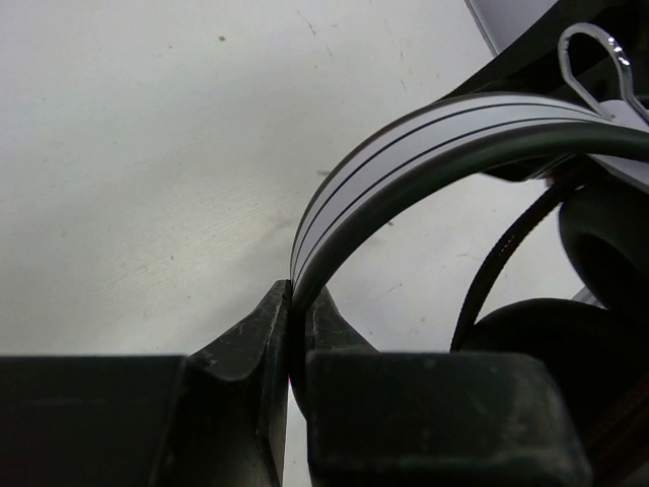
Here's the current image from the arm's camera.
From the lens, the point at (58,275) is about 32.5 cm away.
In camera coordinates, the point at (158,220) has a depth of 36.3 cm.
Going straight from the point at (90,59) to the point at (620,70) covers 40.3 cm.
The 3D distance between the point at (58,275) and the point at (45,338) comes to 5.1 cm.
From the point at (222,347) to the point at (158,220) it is 30.8 cm.
